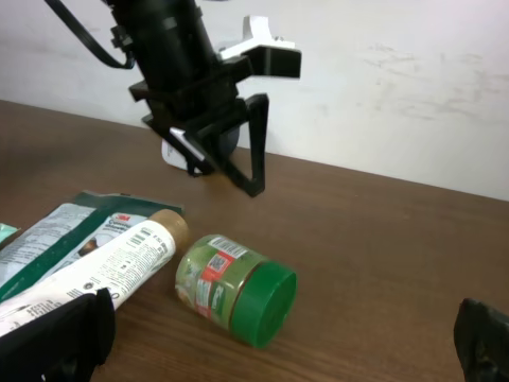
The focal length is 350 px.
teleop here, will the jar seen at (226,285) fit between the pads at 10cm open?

Yes

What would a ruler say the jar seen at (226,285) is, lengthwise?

9.8cm

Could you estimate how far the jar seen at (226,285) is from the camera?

26.2cm

